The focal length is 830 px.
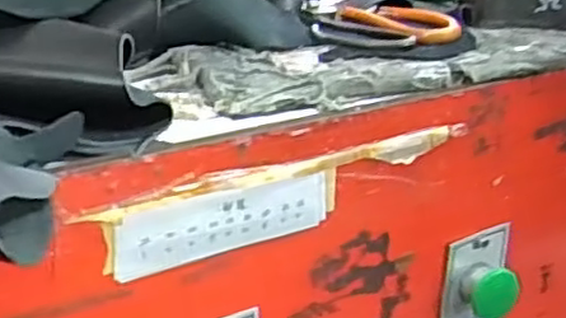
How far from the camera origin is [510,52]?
0.529 metres

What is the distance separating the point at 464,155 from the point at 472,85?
0.044 meters

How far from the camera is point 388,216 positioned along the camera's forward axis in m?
0.516

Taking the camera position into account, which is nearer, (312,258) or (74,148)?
(74,148)

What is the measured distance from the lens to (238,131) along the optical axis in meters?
0.444

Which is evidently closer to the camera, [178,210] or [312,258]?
[178,210]

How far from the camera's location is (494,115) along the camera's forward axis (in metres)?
0.524

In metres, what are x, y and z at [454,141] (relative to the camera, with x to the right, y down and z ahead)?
(0.106, -0.011, 0.514)

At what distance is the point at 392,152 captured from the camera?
489 millimetres

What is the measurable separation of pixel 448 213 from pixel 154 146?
20.9 centimetres

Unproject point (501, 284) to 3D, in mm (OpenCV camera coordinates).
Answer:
(150, 86, 575)

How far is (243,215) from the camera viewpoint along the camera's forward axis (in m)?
0.452

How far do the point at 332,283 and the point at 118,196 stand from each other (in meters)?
0.162

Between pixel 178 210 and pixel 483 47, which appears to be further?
pixel 483 47

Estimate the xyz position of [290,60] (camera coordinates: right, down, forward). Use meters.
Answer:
(0.005, -0.061, 0.513)

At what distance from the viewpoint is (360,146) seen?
477 mm

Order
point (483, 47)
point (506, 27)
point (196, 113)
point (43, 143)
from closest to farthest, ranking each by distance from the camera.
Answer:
point (43, 143) < point (196, 113) < point (483, 47) < point (506, 27)

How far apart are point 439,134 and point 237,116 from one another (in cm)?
12.6

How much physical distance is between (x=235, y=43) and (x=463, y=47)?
14.8 centimetres

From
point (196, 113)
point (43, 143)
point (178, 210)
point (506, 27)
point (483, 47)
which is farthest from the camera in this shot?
point (506, 27)

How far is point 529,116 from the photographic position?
53.7 cm

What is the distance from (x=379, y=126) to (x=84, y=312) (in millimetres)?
193

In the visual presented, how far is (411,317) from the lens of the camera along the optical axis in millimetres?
555
